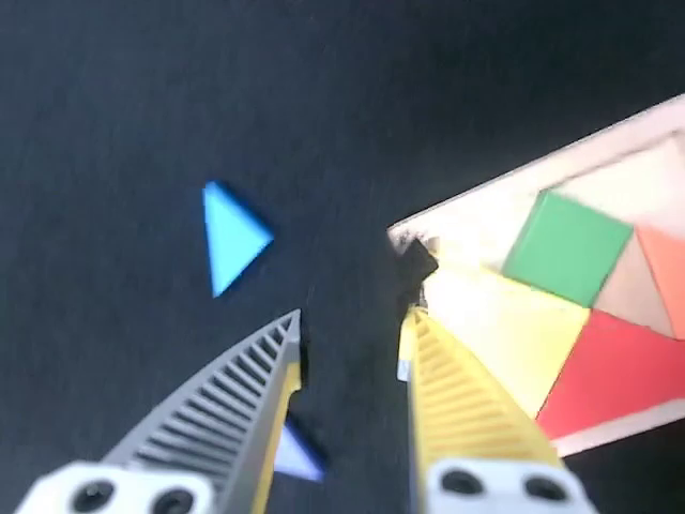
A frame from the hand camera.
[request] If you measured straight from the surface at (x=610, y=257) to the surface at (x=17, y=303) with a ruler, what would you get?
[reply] 256 millimeters
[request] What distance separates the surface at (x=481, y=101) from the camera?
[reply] 182 millimeters
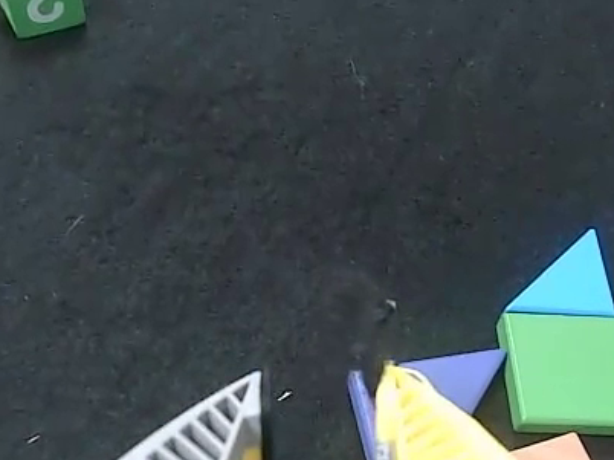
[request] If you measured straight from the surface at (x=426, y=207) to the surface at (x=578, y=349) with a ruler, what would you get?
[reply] 67 millimeters
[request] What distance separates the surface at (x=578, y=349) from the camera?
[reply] 195 millimeters
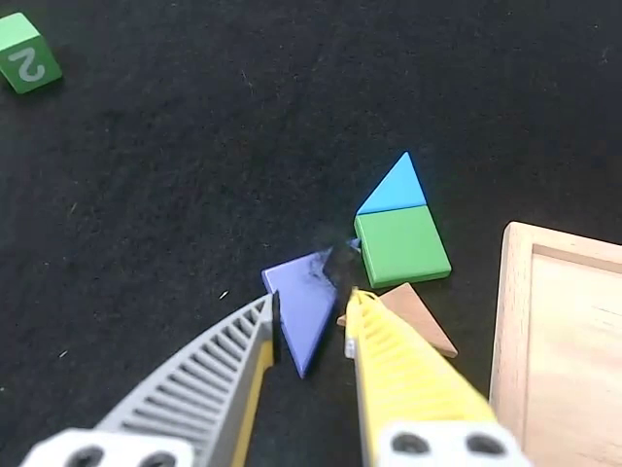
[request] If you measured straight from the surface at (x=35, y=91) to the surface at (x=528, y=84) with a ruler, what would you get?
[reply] 281 millimeters
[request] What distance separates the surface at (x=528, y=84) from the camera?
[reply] 253 millimeters
